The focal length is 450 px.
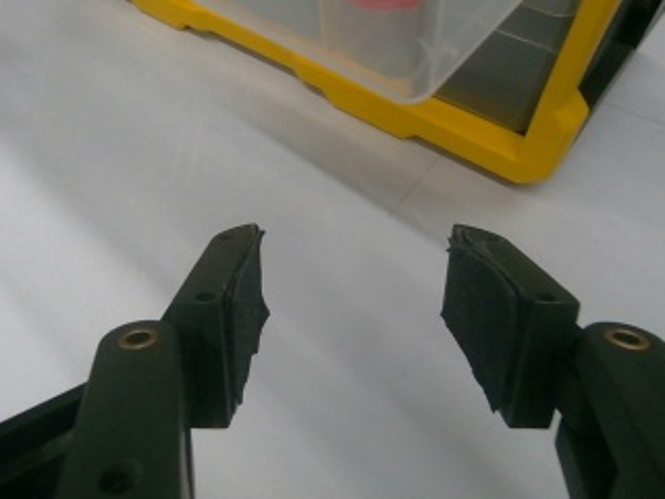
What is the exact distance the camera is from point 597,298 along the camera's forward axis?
0.661 feet

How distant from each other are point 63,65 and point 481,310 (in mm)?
340

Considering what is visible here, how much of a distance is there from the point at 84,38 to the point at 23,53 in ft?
0.145

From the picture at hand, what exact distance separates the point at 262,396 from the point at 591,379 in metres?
0.144

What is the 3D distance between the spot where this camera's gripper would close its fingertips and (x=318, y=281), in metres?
0.102

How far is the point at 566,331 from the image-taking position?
0.076 metres

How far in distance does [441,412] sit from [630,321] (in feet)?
0.301

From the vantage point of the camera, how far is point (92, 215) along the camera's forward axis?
0.788 ft

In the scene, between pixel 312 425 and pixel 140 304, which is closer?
pixel 312 425

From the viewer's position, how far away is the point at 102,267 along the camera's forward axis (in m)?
0.223

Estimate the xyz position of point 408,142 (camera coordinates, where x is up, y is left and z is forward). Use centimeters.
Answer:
(6.0, -4.2, 25.4)

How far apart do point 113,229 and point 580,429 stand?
0.228 metres

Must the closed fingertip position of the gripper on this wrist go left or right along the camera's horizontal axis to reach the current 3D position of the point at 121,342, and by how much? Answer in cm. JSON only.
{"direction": "left", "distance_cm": 3.8}

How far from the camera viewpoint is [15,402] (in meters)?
0.191

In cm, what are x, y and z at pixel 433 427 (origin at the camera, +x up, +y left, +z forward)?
(-7.0, -4.0, 17.8)

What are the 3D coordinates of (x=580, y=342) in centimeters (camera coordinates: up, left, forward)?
(-1.5, -4.0, 7.3)

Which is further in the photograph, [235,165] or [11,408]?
[235,165]

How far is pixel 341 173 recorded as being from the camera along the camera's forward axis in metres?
0.246

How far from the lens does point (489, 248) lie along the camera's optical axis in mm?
93

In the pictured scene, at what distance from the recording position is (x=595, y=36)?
15.8cm

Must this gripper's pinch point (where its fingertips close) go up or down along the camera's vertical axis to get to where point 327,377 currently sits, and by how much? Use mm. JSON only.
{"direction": "down", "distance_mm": 47}

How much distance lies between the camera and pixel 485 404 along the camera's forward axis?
0.182m

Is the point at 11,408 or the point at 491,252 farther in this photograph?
the point at 11,408

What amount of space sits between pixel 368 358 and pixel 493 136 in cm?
12.1

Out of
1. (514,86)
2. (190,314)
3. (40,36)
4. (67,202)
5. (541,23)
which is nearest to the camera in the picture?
(190,314)

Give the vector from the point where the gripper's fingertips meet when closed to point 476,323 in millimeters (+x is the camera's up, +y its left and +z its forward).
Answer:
(-9, -24, -20)

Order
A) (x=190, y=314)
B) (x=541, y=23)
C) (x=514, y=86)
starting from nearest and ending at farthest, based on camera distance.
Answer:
1. (x=190, y=314)
2. (x=541, y=23)
3. (x=514, y=86)
